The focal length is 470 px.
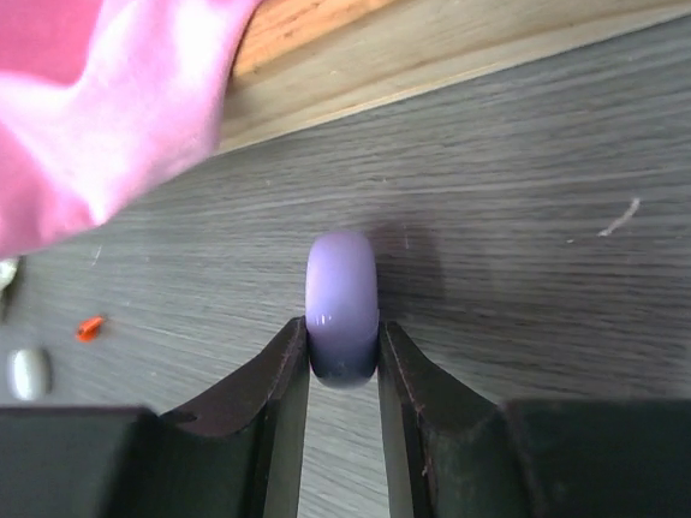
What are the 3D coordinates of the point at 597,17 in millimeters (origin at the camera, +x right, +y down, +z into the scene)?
(56, -53, 104)

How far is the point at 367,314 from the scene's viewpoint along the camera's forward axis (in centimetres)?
12.7

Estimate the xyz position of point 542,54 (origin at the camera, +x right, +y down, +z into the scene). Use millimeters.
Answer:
(51, -53, 123)

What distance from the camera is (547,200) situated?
125 millimetres

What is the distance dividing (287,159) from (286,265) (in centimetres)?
4.4

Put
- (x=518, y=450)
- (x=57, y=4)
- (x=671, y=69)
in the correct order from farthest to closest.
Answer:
(x=57, y=4)
(x=671, y=69)
(x=518, y=450)

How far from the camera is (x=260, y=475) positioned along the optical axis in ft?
0.225

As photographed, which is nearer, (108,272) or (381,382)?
(381,382)

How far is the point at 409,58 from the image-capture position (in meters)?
0.124

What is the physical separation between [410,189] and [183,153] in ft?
0.243

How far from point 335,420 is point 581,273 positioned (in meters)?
0.107

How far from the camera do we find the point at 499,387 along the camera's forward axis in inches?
5.35

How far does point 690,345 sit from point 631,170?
43mm

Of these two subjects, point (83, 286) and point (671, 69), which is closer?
point (671, 69)

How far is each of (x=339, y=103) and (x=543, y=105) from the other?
0.065 metres

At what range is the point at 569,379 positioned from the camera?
0.123 meters

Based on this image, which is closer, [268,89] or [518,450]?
[518,450]

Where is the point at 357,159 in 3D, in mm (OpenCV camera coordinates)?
(4, -36, 171)

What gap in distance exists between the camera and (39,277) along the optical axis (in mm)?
444

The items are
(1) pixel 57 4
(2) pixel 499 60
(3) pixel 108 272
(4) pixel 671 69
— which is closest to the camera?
(4) pixel 671 69

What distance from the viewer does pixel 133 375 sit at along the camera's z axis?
308 mm

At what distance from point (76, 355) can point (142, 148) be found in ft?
1.001

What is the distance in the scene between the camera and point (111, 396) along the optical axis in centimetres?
33.5
